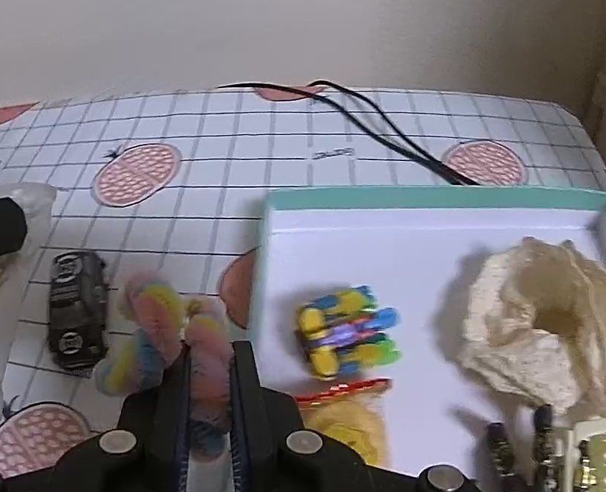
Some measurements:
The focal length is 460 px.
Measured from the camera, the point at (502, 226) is 26.4cm away.
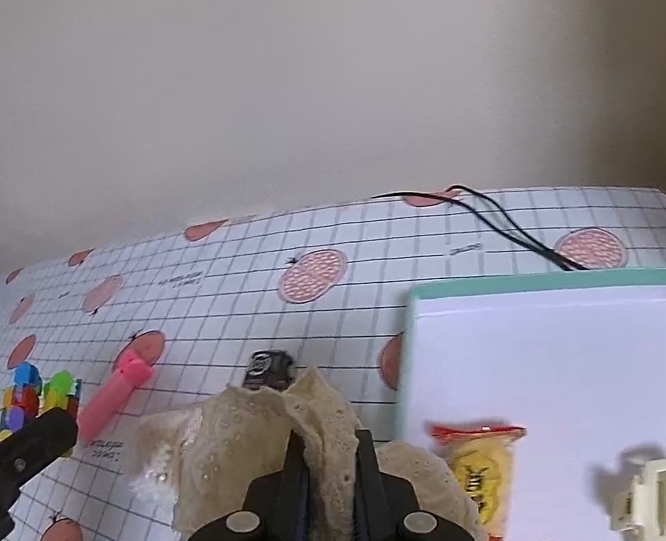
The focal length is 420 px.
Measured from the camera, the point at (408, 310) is 31.5cm away.
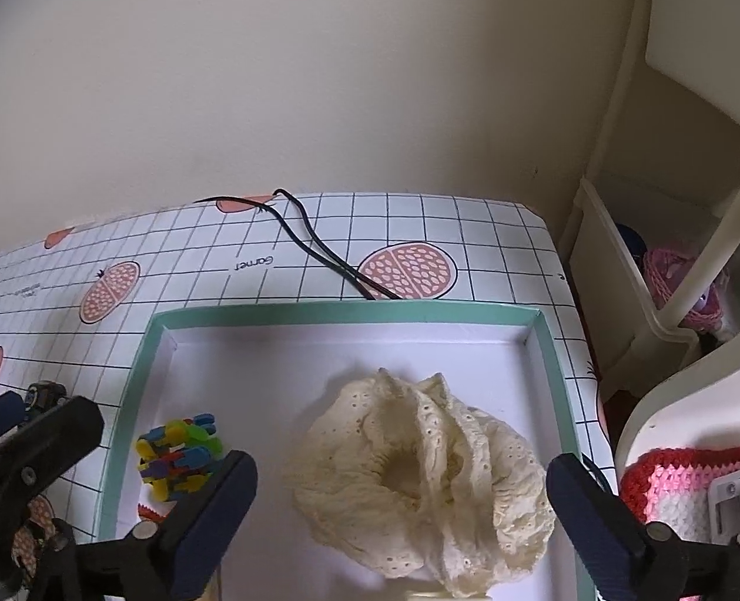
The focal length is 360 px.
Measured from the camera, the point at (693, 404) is 12.7cm away.
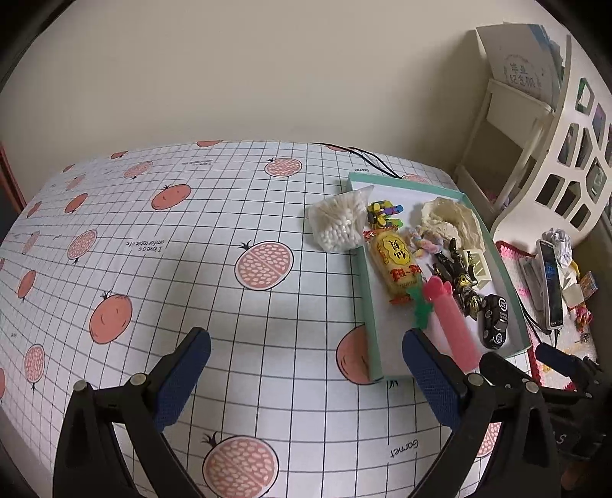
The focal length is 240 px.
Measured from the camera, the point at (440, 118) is 41.1cm away.
